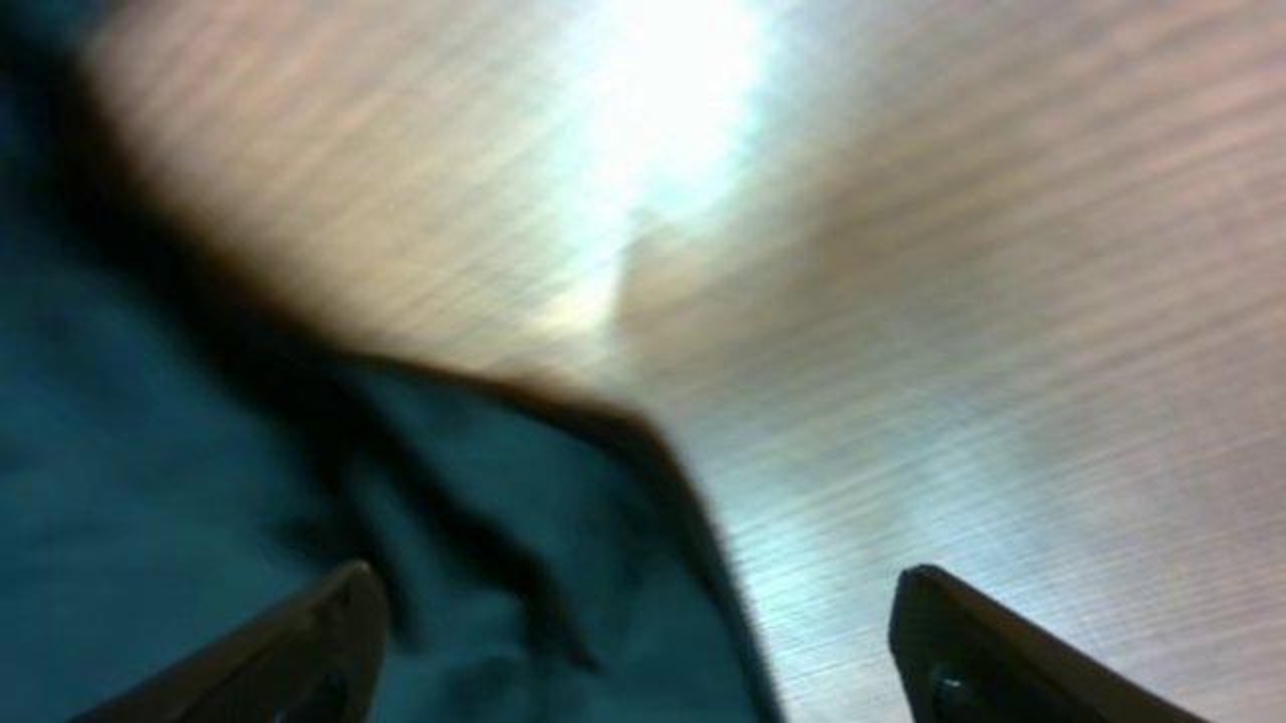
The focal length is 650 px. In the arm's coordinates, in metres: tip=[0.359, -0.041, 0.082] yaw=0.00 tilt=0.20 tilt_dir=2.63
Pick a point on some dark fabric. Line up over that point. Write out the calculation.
Dark fabric: pixel (230, 458)
Spot straight below the gripper: (695, 378)
Gap right in the picture ≈ -0.143 m
Gap up in the picture ≈ -0.032 m
Picture right, in the arm's axes = (cos(yaw), sin(yaw)) = (cos(0.00), sin(0.00)) = (1.000, 0.000)
Picture up, in the arm's axes = (-sin(yaw), cos(yaw)) = (0.000, 1.000)
Move = gap right × picture right + gap up × picture up = -0.143 × (1.000, 0.000) + (-0.032) × (0.000, 1.000) = (-0.143, -0.032) m
Goal = tip + move = (0.359, -0.041) + (-0.143, -0.032) = (0.216, -0.073) m
Length of the move = √((-0.143)² + (-0.032)²) = 0.147 m
Already lined up (within 0.02 m)? 0.147 ≥ 0.02, so no
